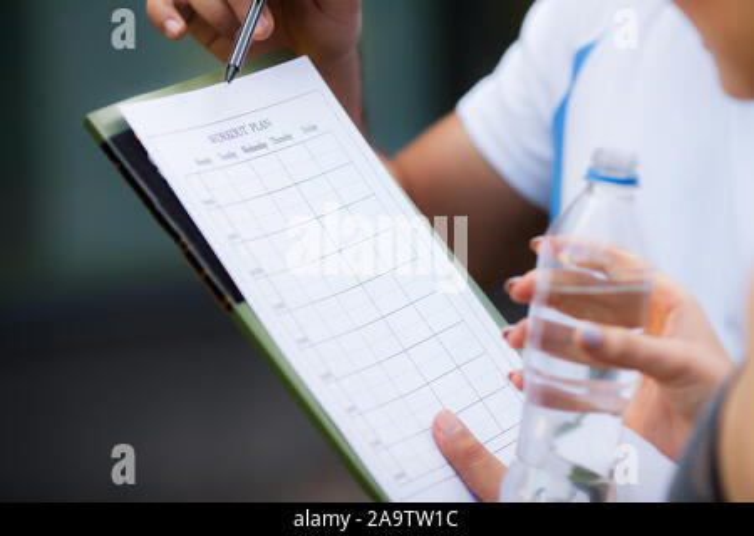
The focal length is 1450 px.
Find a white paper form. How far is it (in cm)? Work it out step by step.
Position in the image: (339, 270)
Edges: (205, 89), (469, 498)
Apparent size = sqrt((469 - 205)^2 + (498 - 89)^2) = 487 px
Real size ≈ 28.8 cm
Depth = focal length * real size / apparent size = 1450 * 28.8 / 487 = 85.7 cm
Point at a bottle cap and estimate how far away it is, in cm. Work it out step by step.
Position in the image: (614, 168)
Edges: (592, 164), (635, 170)
Apparent size = sqrt((635 - 592)^2 + (170 - 164)^2) = 43 px
Real size ≈ 2.4 cm
Depth = focal length * real size / apparent size = 1450 * 2.4 / 43 = 80.9 cm
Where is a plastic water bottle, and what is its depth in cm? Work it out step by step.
Position in the image: (555, 314)
Edges: (555, 498), (612, 153)
Apparent size = sqrt((612 - 555)^2 + (498 - 153)^2) = 350 px
Real size ≈ 20.4 cm
Depth = focal length * real size / apparent size = 1450 * 20.4 / 350 = 84.5 cm
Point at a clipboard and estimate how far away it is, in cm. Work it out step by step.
Position in the image: (211, 265)
Edges: (118, 104), (386, 499)
Apparent size = sqrt((386 - 118)^2 + (499 - 104)^2) = 477 px
Real size ≈ 27.2 cm
Depth = focal length * real size / apparent size = 1450 * 27.2 / 477 = 82.7 cm
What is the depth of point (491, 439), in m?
0.853
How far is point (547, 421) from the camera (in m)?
0.850
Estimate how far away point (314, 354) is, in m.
0.819
